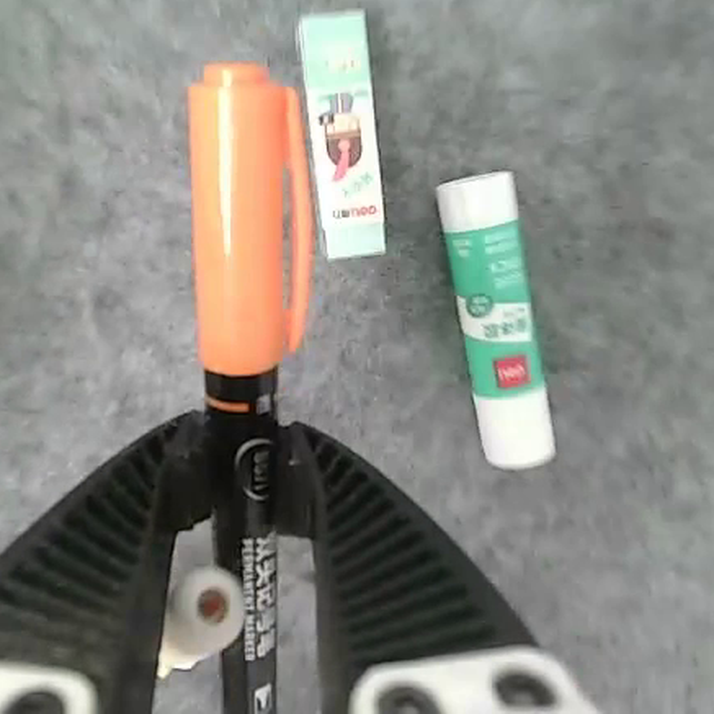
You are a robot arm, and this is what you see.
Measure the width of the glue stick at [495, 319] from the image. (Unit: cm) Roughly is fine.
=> 2 cm
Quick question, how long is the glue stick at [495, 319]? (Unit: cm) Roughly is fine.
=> 8 cm
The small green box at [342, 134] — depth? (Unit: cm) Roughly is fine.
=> 19 cm
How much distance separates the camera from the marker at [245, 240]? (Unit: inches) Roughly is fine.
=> 4 in
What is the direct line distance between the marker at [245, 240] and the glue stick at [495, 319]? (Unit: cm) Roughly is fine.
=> 11 cm
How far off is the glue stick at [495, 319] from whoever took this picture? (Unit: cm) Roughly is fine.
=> 20 cm
